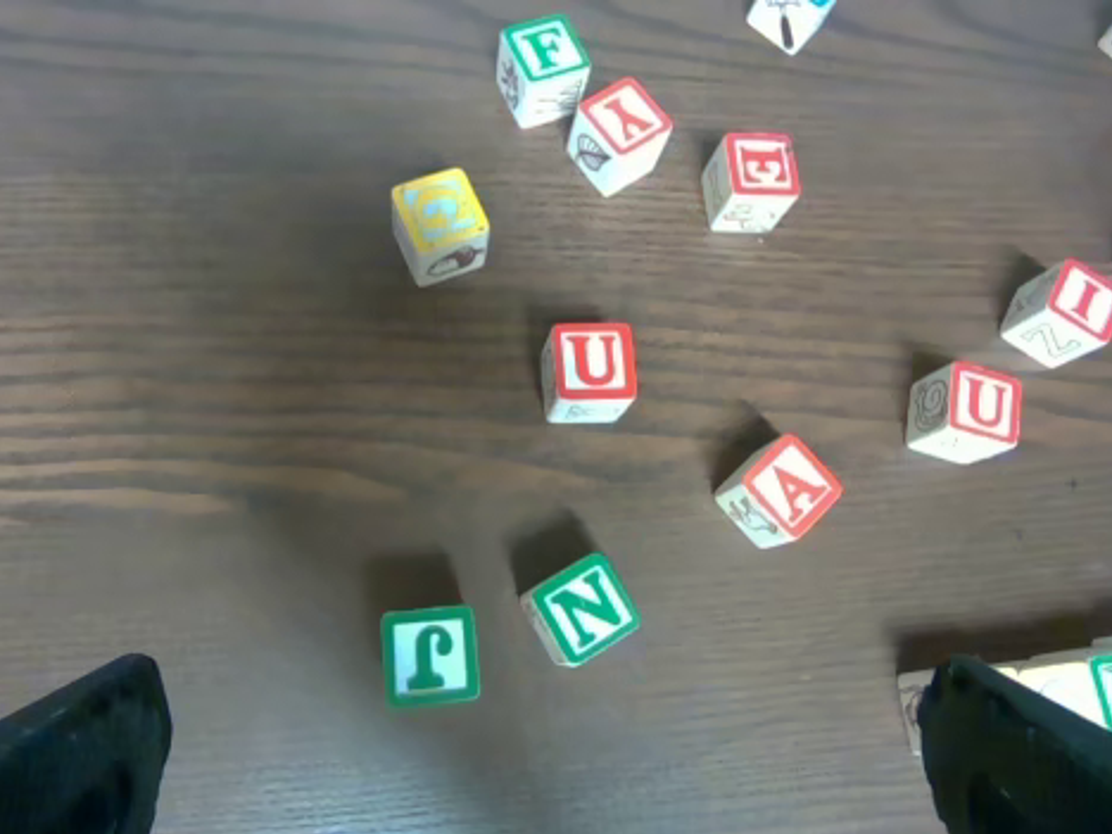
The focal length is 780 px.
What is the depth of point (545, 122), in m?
0.35
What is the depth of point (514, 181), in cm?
33.9
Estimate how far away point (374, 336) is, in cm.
31.1
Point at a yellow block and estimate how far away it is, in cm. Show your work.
Location: (440, 212)
Edges: (405, 225), (474, 195)
Apparent span = √((474 − 405)² + (225 − 195)²) = 75 px
Real span ≈ 3.0 cm
Depth = focal length × real span ÷ apparent span = 780 × 3.0 ÷ 75 = 31.2 cm
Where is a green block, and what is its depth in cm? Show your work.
Location: (428, 633)
Edges: (427, 608), (434, 703)
Apparent span = √((434 − 427)² + (703 − 608)²) = 95 px
Real span ≈ 3.0 cm
Depth = focal length × real span ÷ apparent span = 780 × 3.0 ÷ 95 = 24.6 cm
